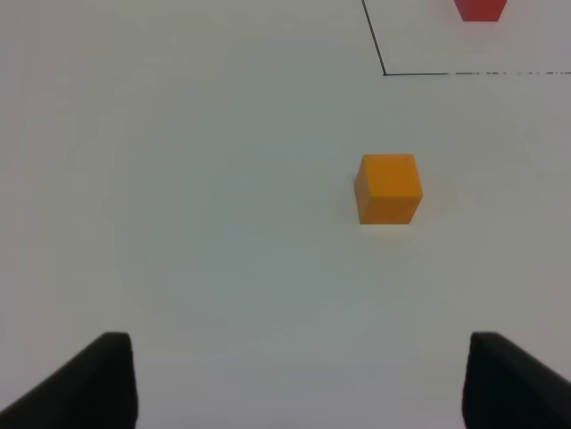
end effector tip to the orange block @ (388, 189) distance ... 281 millimetres.
